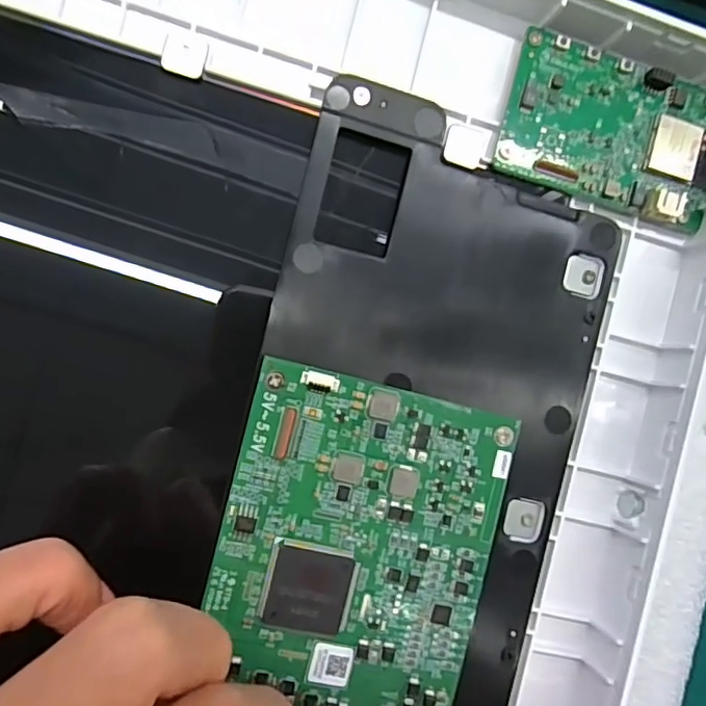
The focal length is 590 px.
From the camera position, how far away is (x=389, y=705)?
0.495 feet

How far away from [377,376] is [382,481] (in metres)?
0.03

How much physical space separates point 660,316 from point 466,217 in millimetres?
69

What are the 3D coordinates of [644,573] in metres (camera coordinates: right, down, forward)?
(0.078, 0.059, 0.159)

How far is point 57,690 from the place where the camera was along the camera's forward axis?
0.303 feet

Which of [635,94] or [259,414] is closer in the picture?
[259,414]

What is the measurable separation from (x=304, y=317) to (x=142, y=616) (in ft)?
0.26

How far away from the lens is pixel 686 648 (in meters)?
0.18

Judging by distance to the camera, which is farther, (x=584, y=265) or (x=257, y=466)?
(x=584, y=265)

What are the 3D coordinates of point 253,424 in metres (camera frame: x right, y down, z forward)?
(-0.025, 0.018, 0.145)

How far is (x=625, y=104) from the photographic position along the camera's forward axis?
16.6cm

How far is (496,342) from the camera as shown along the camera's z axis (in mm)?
162

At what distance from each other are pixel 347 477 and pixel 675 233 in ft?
0.39

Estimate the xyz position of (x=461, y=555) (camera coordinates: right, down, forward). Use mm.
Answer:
(28, 53, 154)

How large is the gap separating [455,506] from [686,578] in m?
0.09

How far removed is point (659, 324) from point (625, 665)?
9.6cm

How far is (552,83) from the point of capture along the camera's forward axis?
16.2 centimetres

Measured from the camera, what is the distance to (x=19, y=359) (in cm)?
64.5

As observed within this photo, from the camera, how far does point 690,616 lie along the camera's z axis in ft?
0.59

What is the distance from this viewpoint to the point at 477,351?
161 mm
